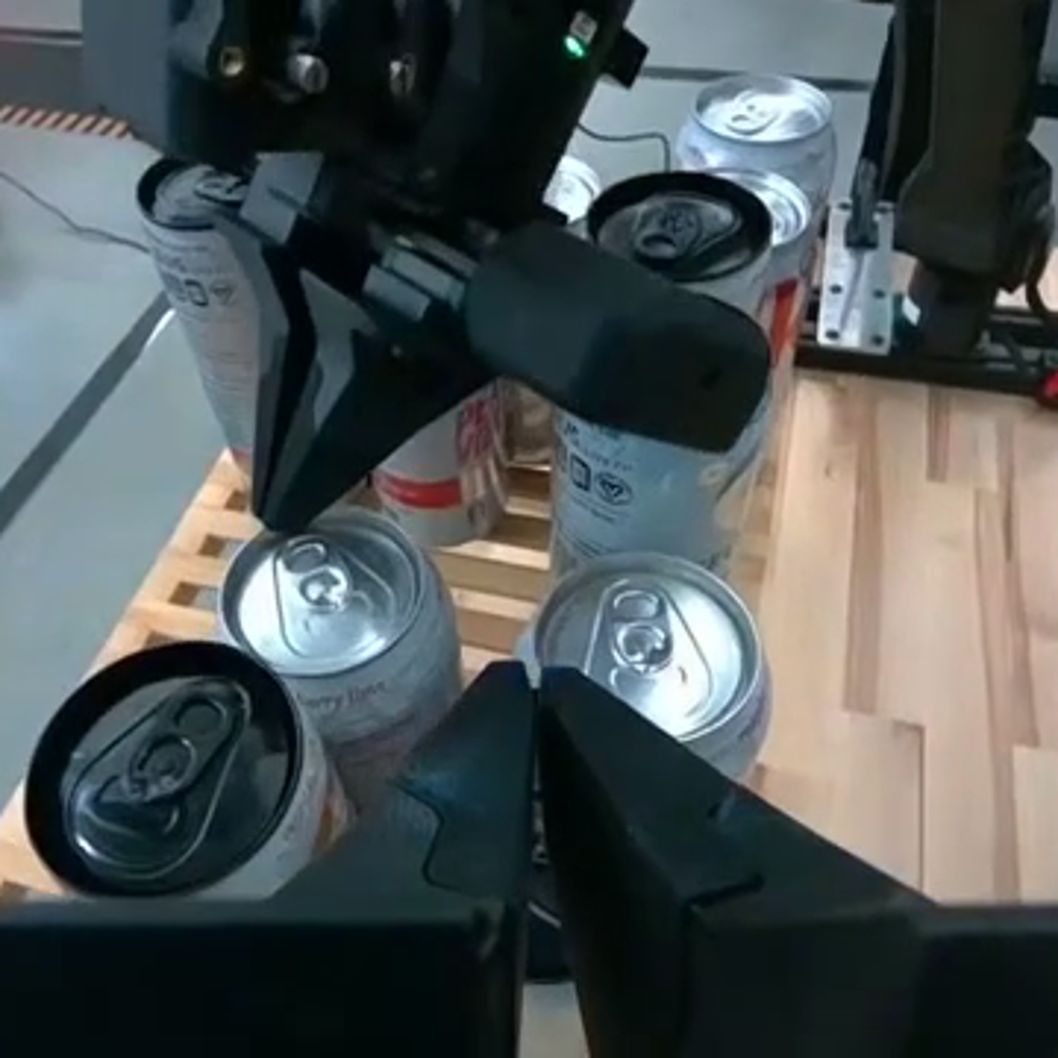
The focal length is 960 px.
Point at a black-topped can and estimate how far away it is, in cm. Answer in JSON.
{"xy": [186, 803], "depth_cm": 17.8}
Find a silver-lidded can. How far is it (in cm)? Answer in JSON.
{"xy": [192, 195], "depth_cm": 31.7}
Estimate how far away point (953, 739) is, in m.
0.509
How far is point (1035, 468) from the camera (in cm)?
62.1
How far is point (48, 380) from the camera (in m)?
2.073
